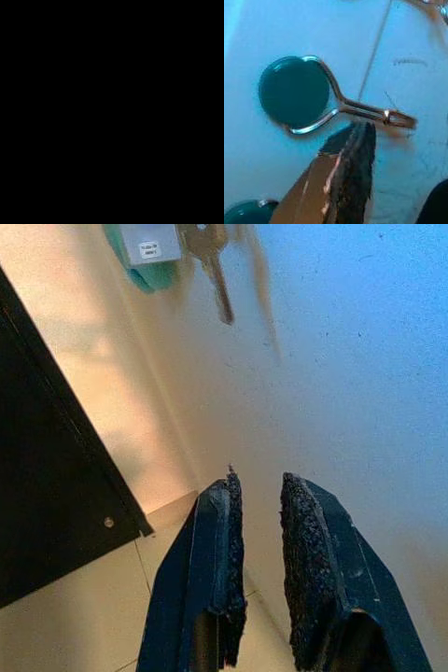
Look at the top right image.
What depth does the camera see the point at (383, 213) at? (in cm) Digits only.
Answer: 13.0
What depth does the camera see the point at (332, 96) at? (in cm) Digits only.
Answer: 11.6
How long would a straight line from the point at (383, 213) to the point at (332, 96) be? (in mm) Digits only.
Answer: 46
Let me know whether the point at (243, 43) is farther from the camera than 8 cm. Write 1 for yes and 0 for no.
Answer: 1
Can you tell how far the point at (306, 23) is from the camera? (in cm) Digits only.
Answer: 11.1
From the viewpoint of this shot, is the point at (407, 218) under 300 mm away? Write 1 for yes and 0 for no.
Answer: 1
